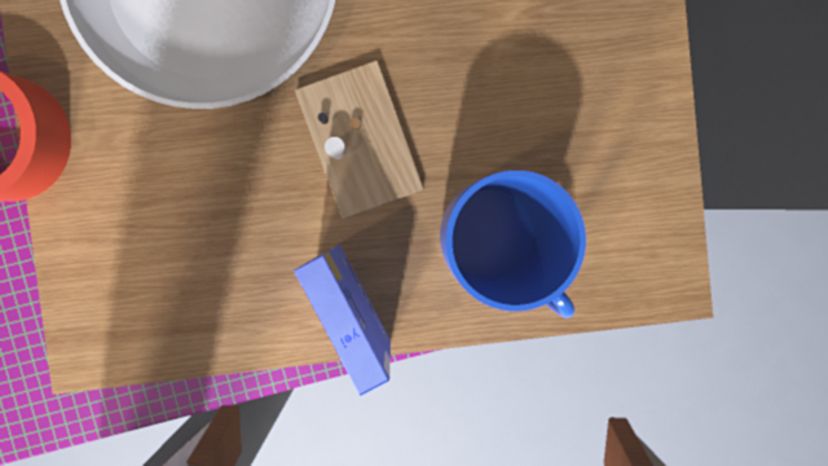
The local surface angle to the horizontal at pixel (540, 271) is 88°.
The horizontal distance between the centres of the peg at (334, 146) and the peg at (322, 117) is 1.0 in.
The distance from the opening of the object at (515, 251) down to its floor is 4.3 in.
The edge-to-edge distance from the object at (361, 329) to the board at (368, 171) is 0.8 in.
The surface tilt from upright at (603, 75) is 90°.
